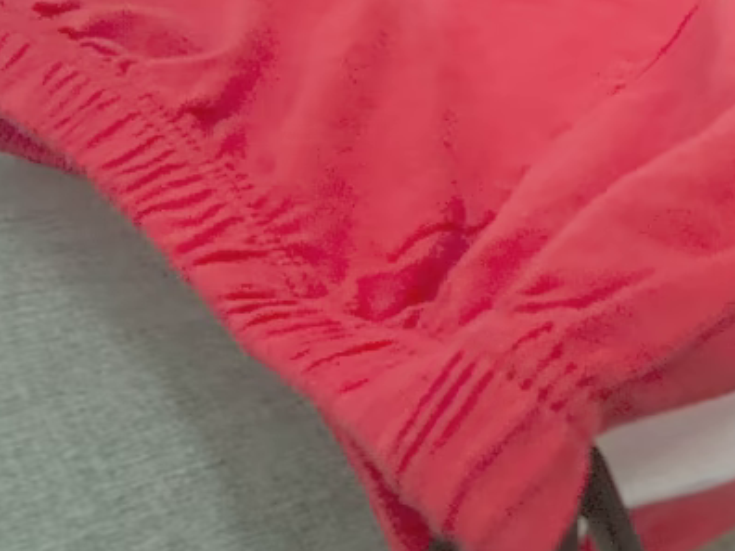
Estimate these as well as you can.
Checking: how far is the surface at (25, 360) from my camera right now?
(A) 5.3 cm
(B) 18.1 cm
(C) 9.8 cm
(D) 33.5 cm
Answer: B
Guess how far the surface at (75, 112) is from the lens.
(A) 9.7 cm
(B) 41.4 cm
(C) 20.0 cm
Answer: C
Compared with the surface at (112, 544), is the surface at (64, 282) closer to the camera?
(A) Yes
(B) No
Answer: B
